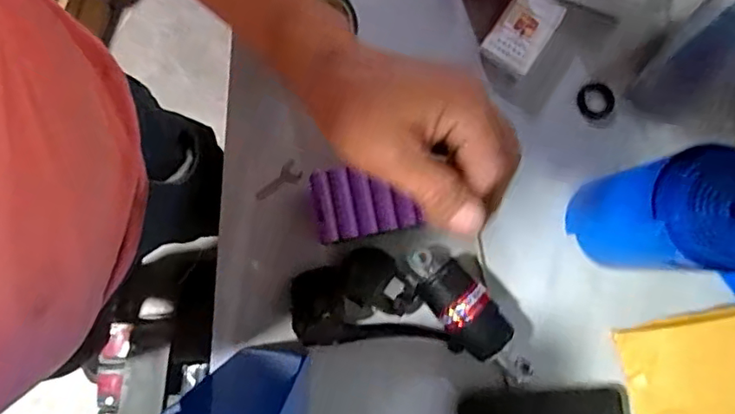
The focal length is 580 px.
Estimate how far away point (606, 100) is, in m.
0.62
